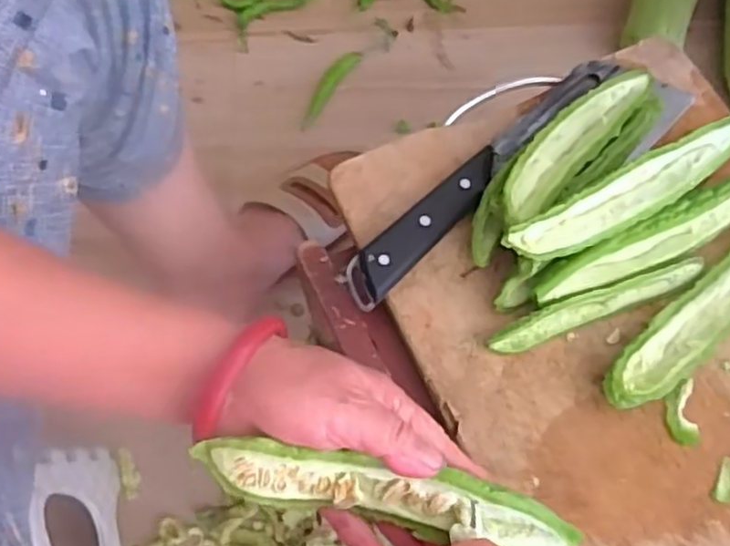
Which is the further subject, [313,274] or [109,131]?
[313,274]

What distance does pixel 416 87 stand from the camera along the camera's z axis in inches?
32.52

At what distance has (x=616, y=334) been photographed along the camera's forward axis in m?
0.45

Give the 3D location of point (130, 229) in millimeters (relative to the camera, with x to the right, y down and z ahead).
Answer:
(-178, -33, 540)

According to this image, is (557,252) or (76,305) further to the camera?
(557,252)

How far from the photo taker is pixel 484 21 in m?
0.85

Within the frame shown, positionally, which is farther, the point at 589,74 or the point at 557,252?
the point at 589,74

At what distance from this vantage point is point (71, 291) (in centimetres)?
33.1

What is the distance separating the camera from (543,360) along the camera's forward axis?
1.475 feet

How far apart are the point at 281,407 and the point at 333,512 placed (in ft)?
0.24

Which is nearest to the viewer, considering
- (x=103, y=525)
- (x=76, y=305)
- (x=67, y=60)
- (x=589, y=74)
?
(x=76, y=305)

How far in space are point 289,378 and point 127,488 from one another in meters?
0.40

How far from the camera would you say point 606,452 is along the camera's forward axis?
0.43 meters

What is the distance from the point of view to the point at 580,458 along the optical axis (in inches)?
16.73

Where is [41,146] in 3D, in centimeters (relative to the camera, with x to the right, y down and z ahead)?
(-17.5, -6.9, 38.9)

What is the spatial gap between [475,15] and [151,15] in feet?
1.72

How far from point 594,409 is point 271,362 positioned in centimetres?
22.5

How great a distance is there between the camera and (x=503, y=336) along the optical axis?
0.44 meters

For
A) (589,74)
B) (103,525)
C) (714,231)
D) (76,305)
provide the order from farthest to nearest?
(103,525) → (589,74) → (714,231) → (76,305)

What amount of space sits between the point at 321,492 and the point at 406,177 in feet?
0.82

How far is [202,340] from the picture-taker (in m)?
0.33

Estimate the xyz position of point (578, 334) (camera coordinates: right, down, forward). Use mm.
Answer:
(140, 41, 456)

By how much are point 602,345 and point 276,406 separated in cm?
24.0
